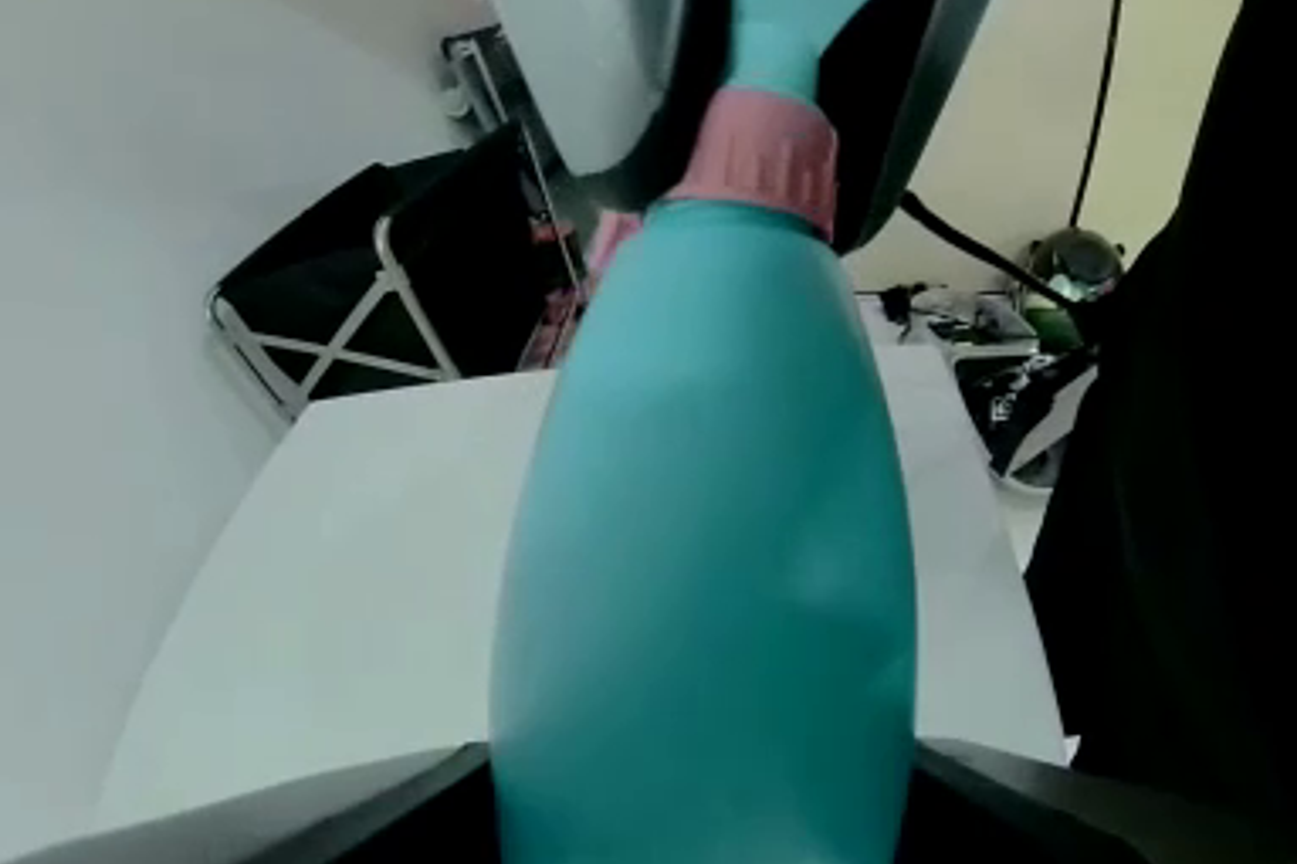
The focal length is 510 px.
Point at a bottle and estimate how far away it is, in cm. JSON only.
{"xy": [709, 587], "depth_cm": 5.6}
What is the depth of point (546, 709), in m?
0.061
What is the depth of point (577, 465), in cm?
6.1
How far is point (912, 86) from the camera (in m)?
0.072
